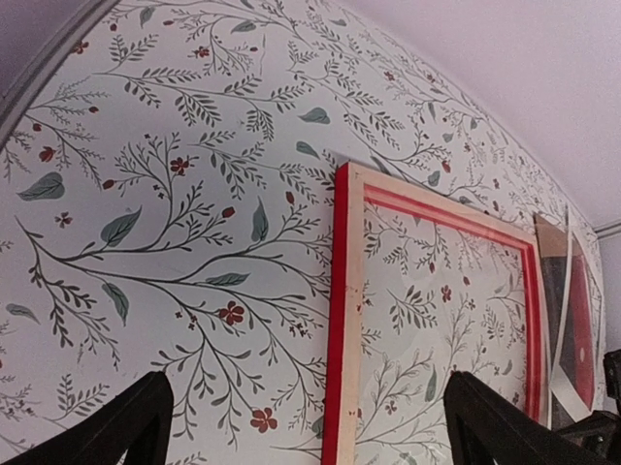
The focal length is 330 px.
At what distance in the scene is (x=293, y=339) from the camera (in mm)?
219

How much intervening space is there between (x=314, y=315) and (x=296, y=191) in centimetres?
9.4

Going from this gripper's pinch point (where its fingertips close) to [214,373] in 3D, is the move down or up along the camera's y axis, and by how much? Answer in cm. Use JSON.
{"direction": "down", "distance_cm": 3.9}

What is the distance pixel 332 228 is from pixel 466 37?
0.362 m

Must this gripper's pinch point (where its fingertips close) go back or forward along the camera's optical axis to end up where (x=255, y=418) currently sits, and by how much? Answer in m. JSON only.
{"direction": "forward", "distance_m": 0.097}

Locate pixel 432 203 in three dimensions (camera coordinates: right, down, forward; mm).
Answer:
(117, -23, 295)

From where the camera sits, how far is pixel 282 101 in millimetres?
272

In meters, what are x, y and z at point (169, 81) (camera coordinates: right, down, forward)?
(-0.108, -0.114, 0.226)

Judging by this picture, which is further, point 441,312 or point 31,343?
point 441,312

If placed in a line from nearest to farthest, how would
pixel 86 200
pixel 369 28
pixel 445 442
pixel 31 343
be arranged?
1. pixel 31 343
2. pixel 86 200
3. pixel 445 442
4. pixel 369 28

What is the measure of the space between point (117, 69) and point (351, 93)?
22.1 centimetres

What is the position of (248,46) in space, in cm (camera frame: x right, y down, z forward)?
(-5.4, -16.8, 27.3)

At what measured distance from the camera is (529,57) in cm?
37.2

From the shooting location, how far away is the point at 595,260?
61.4cm

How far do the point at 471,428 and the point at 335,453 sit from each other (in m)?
0.152

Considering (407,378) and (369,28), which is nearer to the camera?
(407,378)

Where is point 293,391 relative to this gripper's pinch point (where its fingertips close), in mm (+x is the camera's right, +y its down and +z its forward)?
(-10, 60, 114)

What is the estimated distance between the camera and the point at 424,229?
310mm

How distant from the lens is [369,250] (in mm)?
270

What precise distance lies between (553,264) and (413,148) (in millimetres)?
351

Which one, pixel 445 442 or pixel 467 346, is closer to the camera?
pixel 445 442

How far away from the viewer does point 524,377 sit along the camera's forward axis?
1.116ft

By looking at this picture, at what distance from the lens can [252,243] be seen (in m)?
0.225

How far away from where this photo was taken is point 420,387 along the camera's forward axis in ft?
0.844

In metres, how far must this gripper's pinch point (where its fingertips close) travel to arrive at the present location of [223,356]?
0.117

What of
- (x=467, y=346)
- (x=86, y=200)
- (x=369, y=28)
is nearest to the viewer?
(x=86, y=200)

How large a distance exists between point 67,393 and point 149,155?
16.4cm
